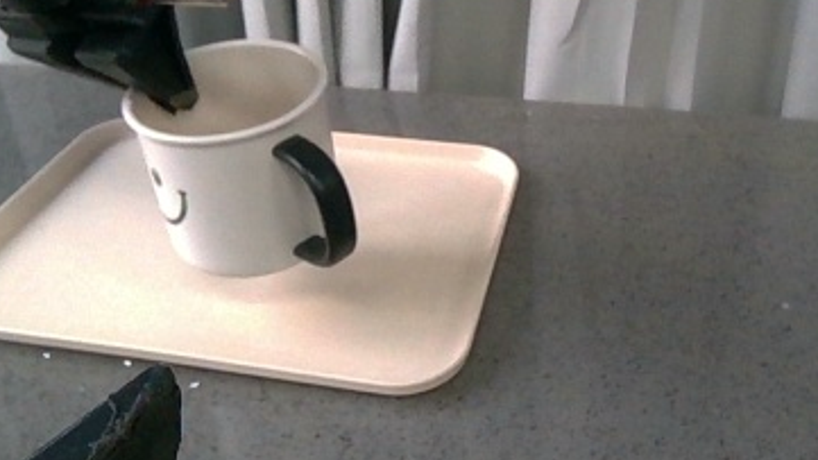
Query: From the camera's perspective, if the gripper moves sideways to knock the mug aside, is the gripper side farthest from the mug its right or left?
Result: right
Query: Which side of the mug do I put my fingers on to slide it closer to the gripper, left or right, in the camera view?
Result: left
